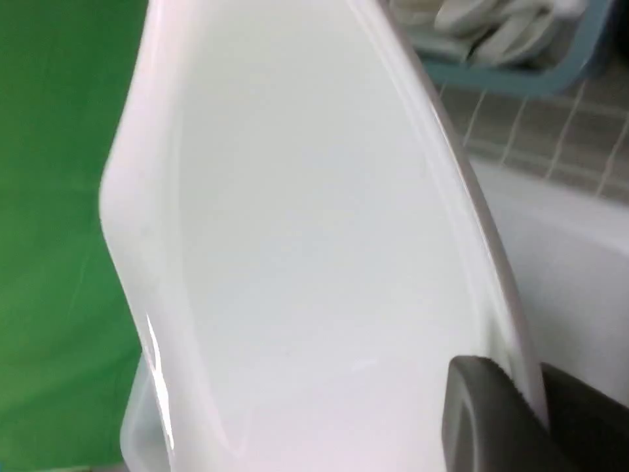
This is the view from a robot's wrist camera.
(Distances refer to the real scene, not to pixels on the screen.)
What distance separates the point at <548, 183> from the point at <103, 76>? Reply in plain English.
The segment joining the point at <548, 183> and the point at <103, 76> has a length of 35.9 cm.

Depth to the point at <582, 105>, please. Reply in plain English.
Seen from the camera, the point at <582, 105> lies at a depth of 44.6 cm.

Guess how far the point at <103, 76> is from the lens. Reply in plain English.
The distance between the lens and the point at <103, 76> is 47.6 cm.

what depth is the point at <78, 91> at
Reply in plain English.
The point at <78, 91> sits 46.7 cm from the camera.

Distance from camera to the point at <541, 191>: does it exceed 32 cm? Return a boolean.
True

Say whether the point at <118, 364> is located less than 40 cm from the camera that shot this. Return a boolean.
False

